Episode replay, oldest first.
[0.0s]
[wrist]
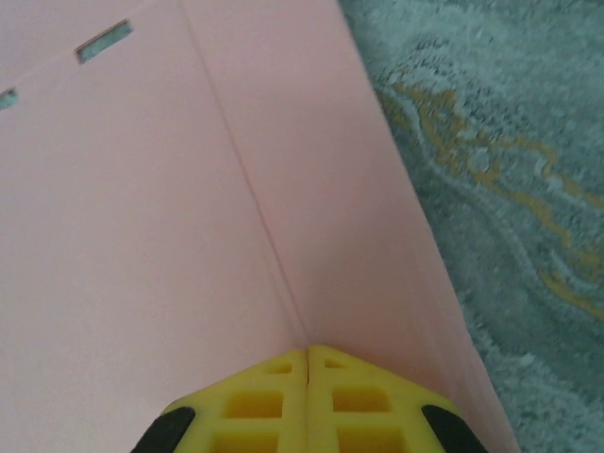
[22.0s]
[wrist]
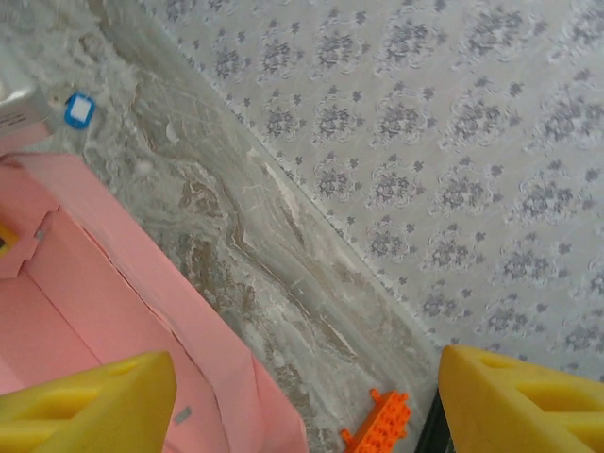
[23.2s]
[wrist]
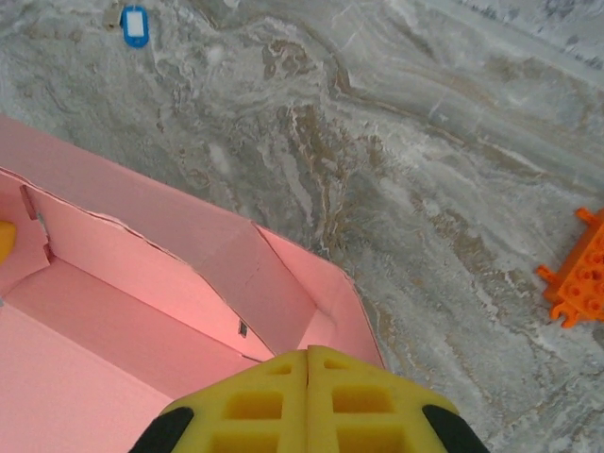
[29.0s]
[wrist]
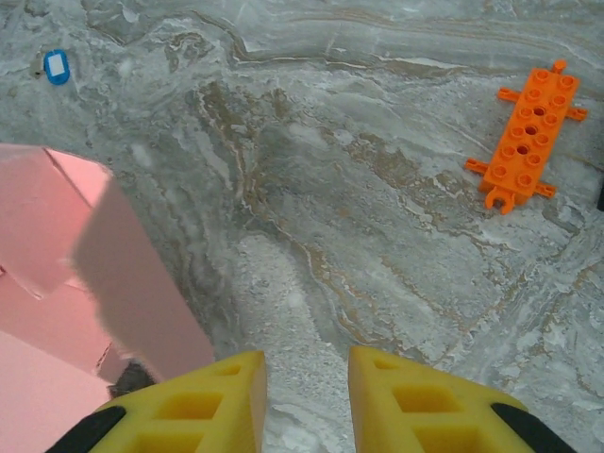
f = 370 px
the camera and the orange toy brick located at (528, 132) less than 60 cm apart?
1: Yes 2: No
1
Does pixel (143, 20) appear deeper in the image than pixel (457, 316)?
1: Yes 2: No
1
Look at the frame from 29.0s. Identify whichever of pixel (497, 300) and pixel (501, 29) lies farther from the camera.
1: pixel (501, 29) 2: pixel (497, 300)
1
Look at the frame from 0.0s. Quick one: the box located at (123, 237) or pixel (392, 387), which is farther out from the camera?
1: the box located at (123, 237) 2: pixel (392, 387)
1
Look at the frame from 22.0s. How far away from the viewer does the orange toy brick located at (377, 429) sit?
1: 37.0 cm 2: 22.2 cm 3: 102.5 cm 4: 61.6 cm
1
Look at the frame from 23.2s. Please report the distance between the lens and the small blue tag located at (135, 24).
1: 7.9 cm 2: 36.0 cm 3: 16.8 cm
2
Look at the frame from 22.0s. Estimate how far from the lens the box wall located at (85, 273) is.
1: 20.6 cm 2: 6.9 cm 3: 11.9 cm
1
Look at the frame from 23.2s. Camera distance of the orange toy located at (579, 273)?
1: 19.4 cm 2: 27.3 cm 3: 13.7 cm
2
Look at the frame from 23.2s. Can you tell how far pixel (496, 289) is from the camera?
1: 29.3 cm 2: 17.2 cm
1
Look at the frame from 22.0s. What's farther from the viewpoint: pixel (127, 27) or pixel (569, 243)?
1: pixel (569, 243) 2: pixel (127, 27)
2
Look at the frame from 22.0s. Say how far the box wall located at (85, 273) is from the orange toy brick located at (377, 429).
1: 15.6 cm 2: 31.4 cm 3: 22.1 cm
2
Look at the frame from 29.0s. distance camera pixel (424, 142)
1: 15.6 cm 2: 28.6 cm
2
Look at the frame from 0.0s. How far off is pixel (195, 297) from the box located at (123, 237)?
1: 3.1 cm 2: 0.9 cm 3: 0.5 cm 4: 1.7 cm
1
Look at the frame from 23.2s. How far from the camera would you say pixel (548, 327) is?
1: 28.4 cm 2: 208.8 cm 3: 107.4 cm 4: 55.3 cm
1
